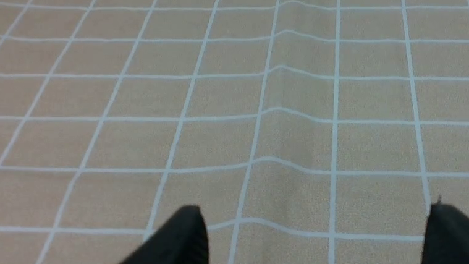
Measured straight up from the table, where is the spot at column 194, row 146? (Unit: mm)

0 mm

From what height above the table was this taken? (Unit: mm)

236 mm

